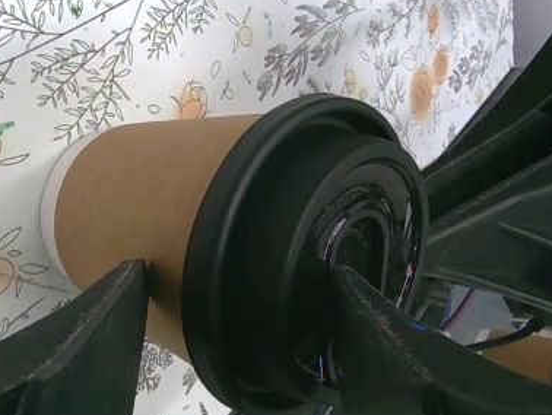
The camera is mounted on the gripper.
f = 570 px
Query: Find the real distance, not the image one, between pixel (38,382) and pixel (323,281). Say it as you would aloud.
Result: three inches
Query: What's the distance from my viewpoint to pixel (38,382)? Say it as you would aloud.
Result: three inches
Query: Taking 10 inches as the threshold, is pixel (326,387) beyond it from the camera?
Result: no
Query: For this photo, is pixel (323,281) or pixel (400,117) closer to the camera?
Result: pixel (323,281)
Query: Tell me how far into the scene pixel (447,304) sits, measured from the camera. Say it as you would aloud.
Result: twenty-one inches
